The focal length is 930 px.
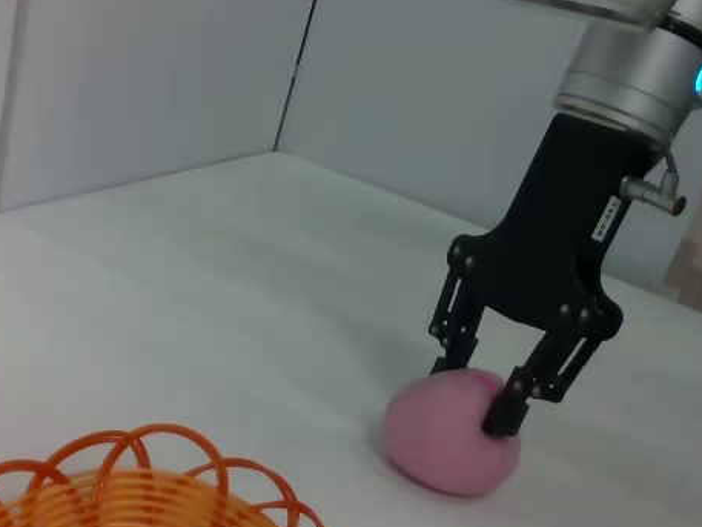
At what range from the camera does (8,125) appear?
0.562m

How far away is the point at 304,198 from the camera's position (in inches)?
31.83

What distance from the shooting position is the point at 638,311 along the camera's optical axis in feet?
2.556

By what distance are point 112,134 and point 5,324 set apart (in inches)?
9.33

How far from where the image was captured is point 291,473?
41.5 cm

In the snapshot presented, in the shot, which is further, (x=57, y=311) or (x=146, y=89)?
(x=146, y=89)

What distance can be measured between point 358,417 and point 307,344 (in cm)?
7.5

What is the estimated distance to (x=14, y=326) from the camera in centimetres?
46.5

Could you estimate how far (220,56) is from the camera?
759mm

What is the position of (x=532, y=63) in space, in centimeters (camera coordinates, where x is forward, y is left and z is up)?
(83.9, -15.8, 17.5)

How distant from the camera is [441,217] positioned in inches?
34.32

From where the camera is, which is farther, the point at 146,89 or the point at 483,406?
the point at 146,89

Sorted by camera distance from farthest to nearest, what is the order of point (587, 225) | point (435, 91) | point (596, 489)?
1. point (435, 91)
2. point (596, 489)
3. point (587, 225)

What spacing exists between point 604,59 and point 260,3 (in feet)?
1.468

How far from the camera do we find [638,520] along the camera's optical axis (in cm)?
46.9

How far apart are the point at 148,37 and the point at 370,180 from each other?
31.4 cm

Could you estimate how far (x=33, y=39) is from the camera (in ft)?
1.811

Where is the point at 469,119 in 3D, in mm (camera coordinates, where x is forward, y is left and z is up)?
(869, -108, 132)

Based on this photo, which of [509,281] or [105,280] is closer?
[509,281]

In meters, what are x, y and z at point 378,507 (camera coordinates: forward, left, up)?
(0.413, -0.012, -0.108)

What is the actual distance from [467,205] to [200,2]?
1.063 ft

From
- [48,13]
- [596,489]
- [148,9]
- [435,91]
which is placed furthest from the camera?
[435,91]

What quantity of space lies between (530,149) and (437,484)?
489 millimetres
